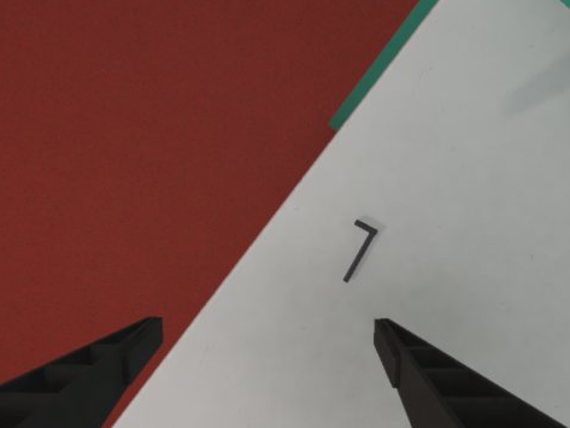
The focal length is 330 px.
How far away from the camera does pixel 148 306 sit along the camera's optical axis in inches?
46.01

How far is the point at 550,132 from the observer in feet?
0.642

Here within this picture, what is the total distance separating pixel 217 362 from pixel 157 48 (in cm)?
109.1

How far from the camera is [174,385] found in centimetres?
22.8

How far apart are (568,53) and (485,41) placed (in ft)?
0.166

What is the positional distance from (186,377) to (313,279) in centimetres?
11.1

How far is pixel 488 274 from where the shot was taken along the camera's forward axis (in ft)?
0.688

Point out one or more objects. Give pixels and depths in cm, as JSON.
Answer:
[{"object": "hex key", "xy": [362, 250], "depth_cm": 20.7}]

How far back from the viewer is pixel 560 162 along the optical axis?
0.650ft

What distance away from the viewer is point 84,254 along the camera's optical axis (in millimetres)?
1149

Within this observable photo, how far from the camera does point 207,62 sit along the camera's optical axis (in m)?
1.043

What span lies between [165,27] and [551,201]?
1.152 metres

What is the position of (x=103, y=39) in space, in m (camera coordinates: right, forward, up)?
(-0.578, 1.044, 0.556)

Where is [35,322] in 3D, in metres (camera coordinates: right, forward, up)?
(-0.880, 1.191, -0.383)

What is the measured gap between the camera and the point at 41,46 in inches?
41.48
